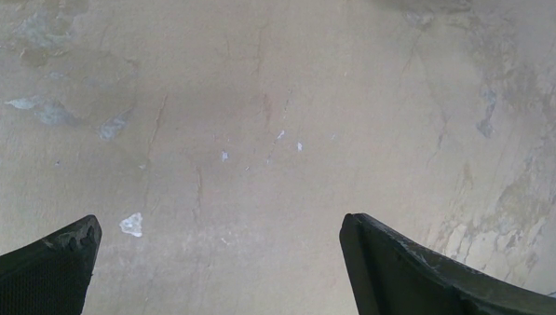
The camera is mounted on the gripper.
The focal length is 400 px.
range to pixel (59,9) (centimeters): 23.8
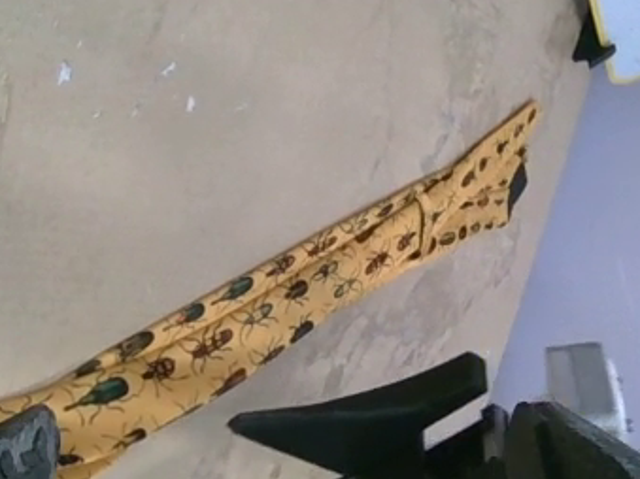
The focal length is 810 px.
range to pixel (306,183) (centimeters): 45.9
